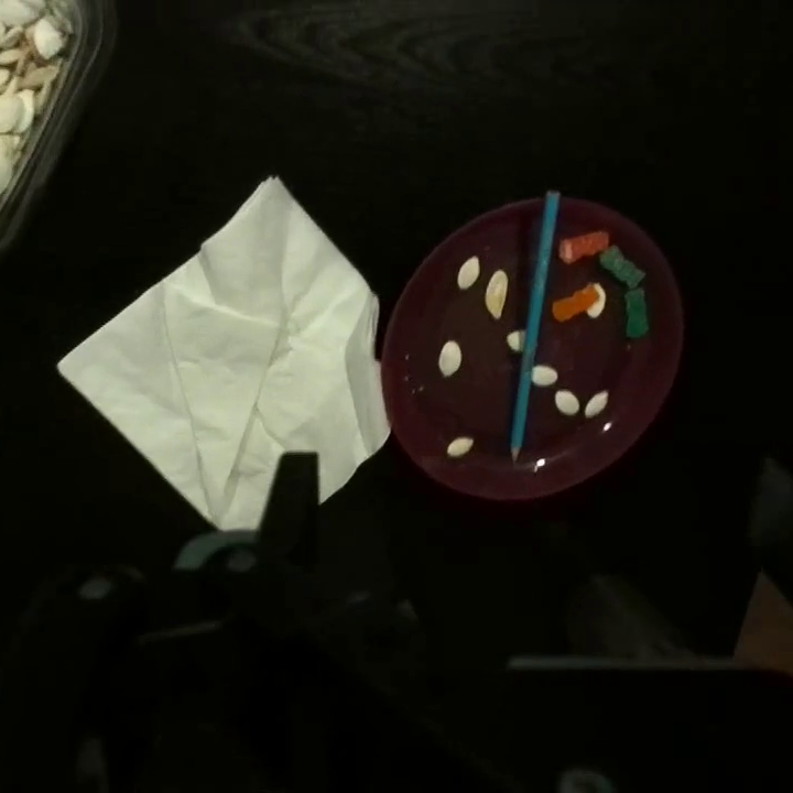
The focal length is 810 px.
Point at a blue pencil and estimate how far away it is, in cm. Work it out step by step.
Location: (552, 196)
Endpoints: (513, 460), (553, 191)
Apparent size = sqrt((553 - 513)^2 + (460 - 191)^2) = 272 px
Real size ≈ 16.6 cm
Depth = focal length * real size / apparent size = 810 * 16.6 / 272 = 49.4 cm
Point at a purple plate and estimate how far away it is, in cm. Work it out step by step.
Location: (444, 409)
Endpoints: (417, 463), (646, 234)
Apparent size = sqrt((646 - 417)^2 + (463 - 234)^2) = 324 px
Real size ≈ 19.0 cm
Depth = focal length * real size / apparent size = 810 * 19.0 / 324 = 47.5 cm
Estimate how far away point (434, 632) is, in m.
0.56
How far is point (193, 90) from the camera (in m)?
0.40
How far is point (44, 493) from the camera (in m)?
0.47
